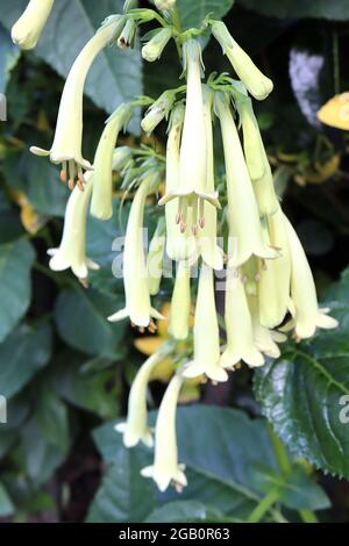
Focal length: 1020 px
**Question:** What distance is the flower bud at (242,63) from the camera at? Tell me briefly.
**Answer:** It's 253 mm away.

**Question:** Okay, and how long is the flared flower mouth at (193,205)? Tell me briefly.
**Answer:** I make the flared flower mouth at (193,205) about 15 mm.

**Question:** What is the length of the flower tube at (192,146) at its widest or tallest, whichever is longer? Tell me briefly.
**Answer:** 47 mm.

